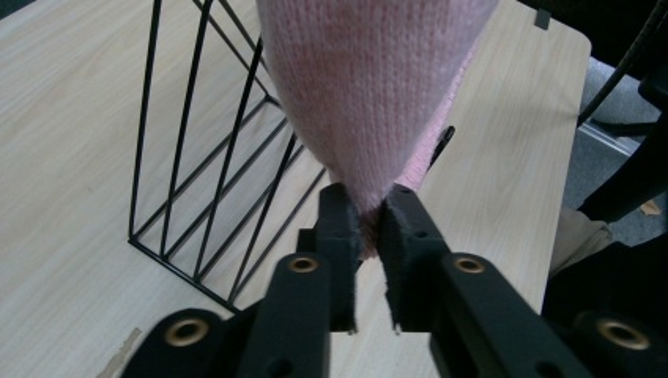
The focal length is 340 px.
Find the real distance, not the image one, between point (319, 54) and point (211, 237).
24 cm
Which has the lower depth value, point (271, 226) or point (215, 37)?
point (271, 226)
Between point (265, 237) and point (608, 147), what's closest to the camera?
point (265, 237)
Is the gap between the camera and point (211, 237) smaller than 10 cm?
no
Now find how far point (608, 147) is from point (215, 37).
157 cm
